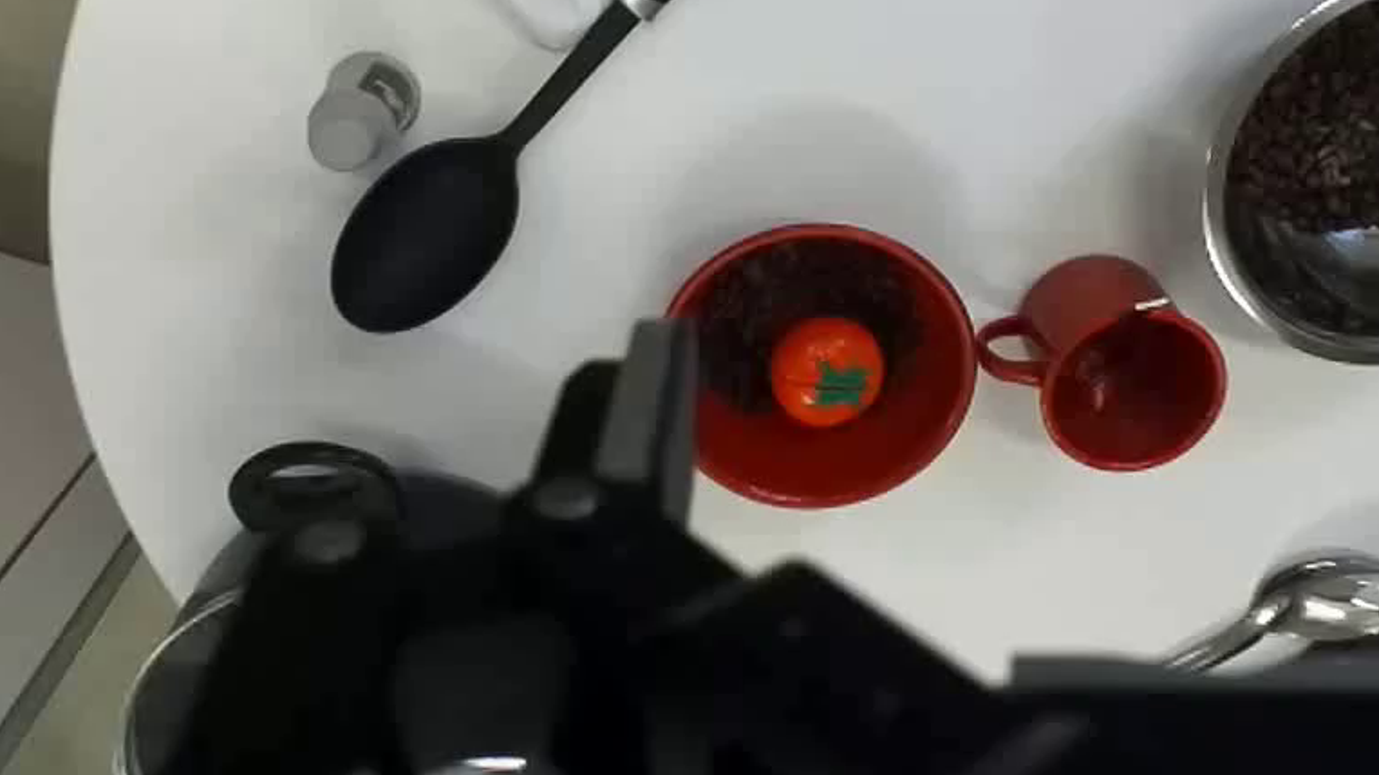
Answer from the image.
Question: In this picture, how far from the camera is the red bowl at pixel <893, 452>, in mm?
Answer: 702 millimeters

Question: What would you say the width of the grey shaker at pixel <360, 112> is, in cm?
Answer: 4.2 centimeters

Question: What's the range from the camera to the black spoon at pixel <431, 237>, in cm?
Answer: 65.9 centimeters

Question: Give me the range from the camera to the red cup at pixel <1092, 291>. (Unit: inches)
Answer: 27.1 inches

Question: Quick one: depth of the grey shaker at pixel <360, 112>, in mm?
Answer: 611 millimeters

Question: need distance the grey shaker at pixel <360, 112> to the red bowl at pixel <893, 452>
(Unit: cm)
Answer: 31.9 centimeters

